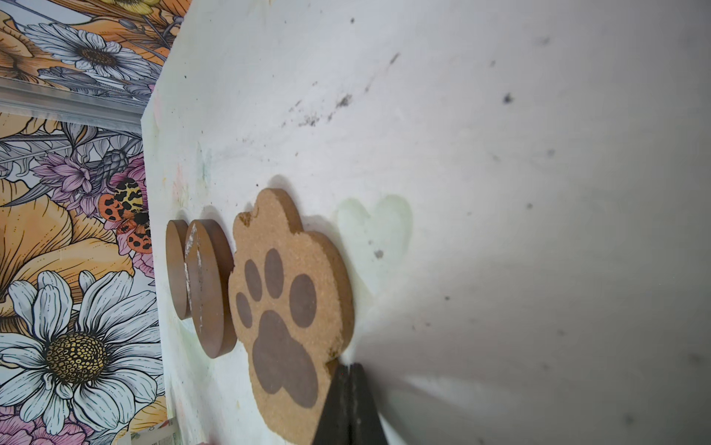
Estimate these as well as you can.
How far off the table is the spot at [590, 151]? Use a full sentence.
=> The spot at [590, 151] is 0.0 centimeters above the table.
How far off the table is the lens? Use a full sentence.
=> The lens's height over the table is 6.5 centimeters.
